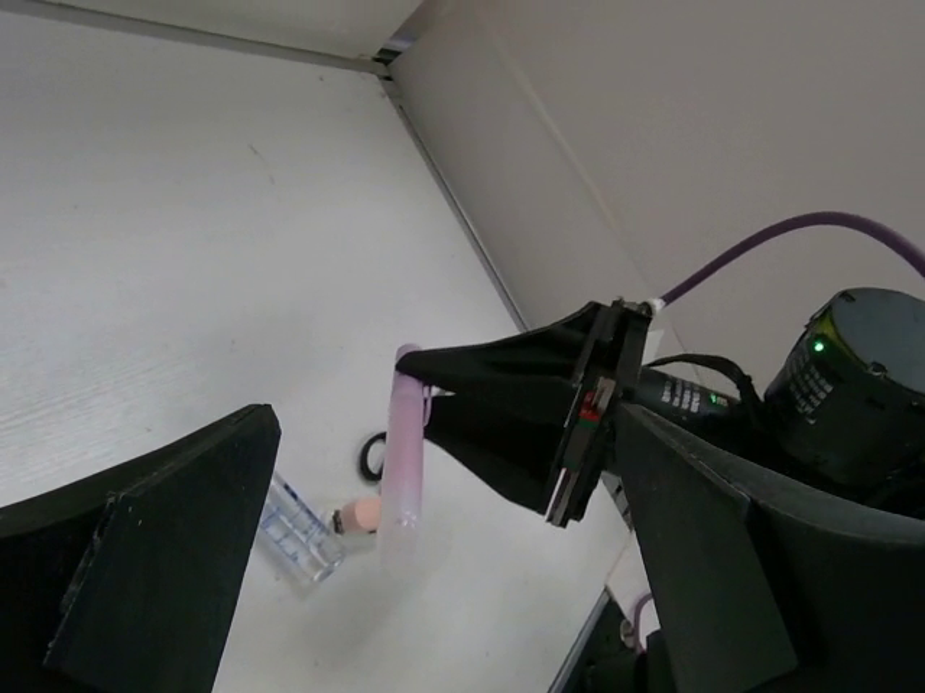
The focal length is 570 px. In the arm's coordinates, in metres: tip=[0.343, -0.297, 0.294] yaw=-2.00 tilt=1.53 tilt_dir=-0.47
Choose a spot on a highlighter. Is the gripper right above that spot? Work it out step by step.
Highlighter: pixel (403, 462)
Going straight down, the gripper lands at: (110, 597)
Gap right in the picture ≈ 0.033 m
Gap up in the picture ≈ 0.017 m
Picture right, in the arm's axes = (cos(yaw), sin(yaw)) = (cos(-2.00), sin(-2.00)) = (-0.416, -0.909)
Picture up, in the arm's axes = (-sin(yaw), cos(yaw)) = (0.909, -0.416)
Move = gap right × picture right + gap up × picture up = 0.033 × (-0.416, -0.909) + 0.017 × (0.909, -0.416) = (0.002, -0.037) m
Target = tip + move = (0.343, -0.297) + (0.002, -0.037) = (0.345, -0.334) m
Distance to move = √(0.002² + (-0.037)²) = 0.037 m
Lined up (within 0.02 m)? 0.037 ≥ 0.02, so no
